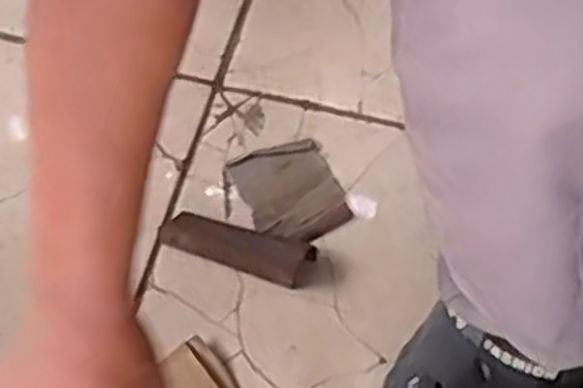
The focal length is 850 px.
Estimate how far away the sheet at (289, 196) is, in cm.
65.8
